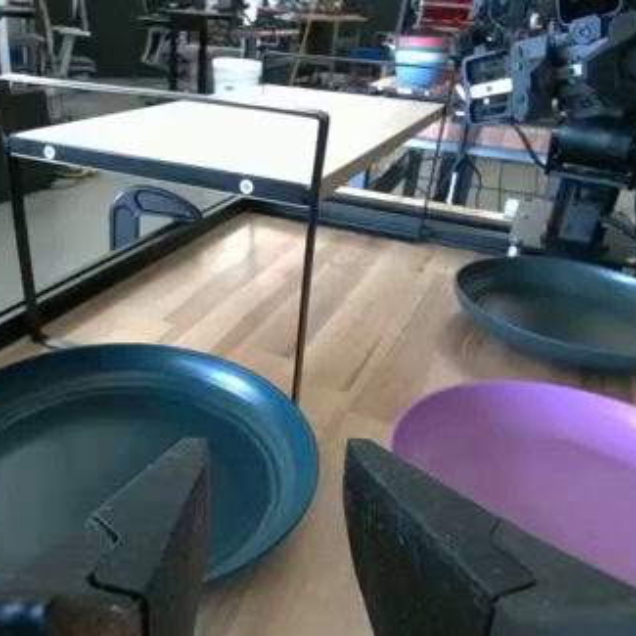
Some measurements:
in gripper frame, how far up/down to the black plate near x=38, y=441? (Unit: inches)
down 4.2 inches
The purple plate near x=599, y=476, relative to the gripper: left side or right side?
right
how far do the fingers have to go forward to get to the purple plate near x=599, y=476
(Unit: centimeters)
about 21.4 centimeters
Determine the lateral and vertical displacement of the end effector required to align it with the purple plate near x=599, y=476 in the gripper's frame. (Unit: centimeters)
right 19.9 centimeters, down 12.8 centimeters
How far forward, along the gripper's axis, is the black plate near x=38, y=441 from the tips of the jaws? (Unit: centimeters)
about 21.7 centimeters
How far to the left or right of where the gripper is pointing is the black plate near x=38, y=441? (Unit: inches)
left 4.5 inches
